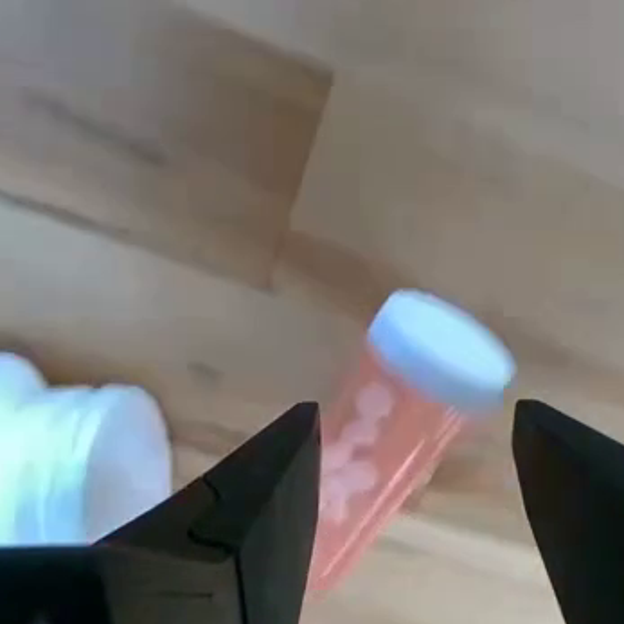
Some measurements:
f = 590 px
With y measured upward from the image's bottom edge, is the y of the white cap at pixel (x=441, y=346) greater than the y of the pink vial at pixel (x=387, y=448)? Answer: Yes
Which side should I shove the white cap at pixel (x=441, y=346) from, right or left, so it slides out of the frame across the more distant side edge? Answer: Right
